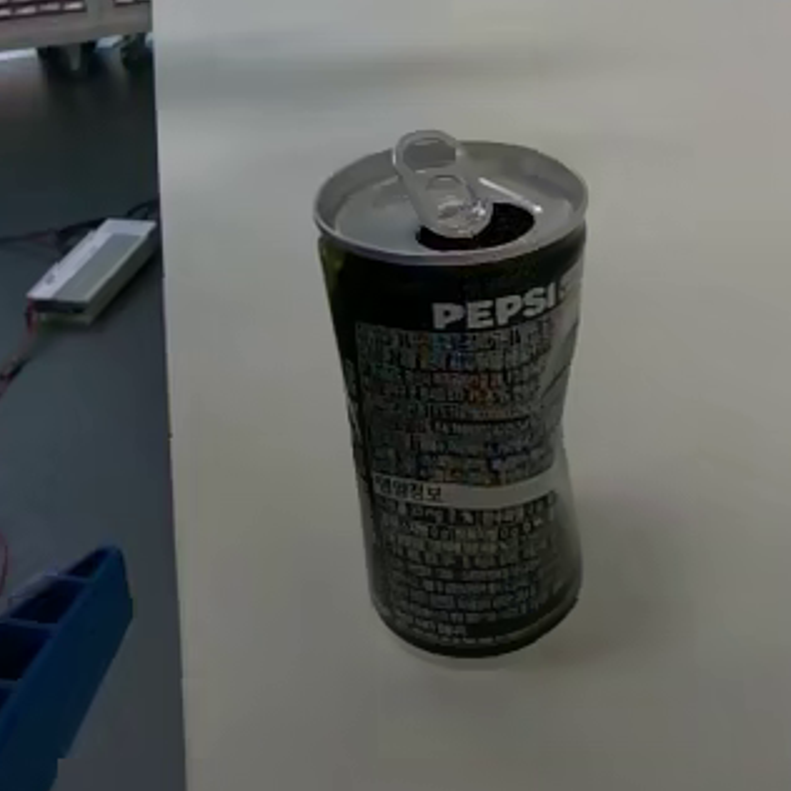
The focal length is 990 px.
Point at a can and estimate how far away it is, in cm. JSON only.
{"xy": [451, 399], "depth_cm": 18.0}
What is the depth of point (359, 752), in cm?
19.7
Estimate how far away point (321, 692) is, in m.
0.210
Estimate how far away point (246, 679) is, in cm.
21.4
